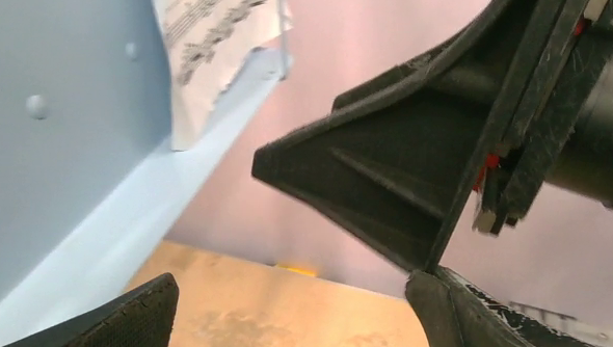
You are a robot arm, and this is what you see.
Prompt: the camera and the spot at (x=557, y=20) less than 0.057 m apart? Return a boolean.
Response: False

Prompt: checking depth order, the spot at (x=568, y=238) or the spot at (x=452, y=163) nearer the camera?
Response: spot at (x=452, y=163)

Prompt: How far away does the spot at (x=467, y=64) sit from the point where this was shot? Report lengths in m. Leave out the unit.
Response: 0.126

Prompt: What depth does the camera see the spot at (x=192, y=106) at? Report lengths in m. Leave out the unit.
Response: 0.244

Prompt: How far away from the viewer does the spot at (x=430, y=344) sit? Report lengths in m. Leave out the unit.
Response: 0.130

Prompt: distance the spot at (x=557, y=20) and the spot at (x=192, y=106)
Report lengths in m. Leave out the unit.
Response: 0.183

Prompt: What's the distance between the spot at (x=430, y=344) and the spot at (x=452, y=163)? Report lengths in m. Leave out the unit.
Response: 0.057

